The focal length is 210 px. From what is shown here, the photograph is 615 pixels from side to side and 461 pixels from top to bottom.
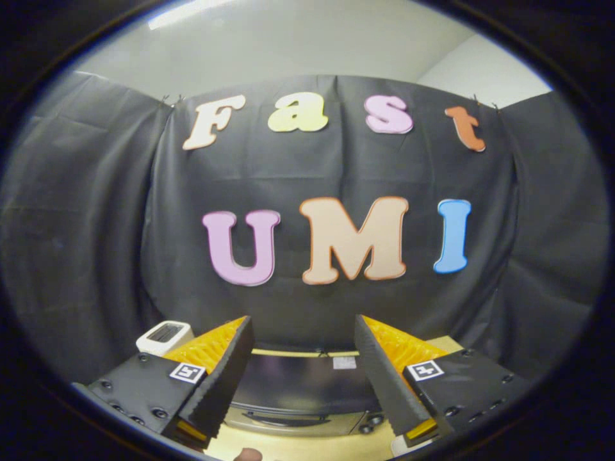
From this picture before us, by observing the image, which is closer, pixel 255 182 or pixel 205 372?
pixel 205 372

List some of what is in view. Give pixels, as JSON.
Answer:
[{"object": "yellow bench", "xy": [303, 448]}]

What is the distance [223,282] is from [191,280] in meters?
0.156

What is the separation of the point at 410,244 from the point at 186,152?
99.3 cm

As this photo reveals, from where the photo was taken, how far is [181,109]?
76.8cm

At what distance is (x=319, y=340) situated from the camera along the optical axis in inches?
27.15

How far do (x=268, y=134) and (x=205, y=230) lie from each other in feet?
1.596

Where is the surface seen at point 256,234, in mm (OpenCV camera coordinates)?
(-173, 15, 701)

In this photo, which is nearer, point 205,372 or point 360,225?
point 205,372

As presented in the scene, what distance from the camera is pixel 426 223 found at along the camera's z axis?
0.653 metres

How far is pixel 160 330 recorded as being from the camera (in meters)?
0.476

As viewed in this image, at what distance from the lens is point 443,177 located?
644 mm

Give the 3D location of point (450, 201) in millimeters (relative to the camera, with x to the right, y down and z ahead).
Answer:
(530, -130, 643)

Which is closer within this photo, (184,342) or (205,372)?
(205,372)

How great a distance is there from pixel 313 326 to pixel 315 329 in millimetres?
18

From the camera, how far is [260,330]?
0.706 metres

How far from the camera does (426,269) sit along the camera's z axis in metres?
0.658

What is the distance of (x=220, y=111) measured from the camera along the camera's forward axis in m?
0.752
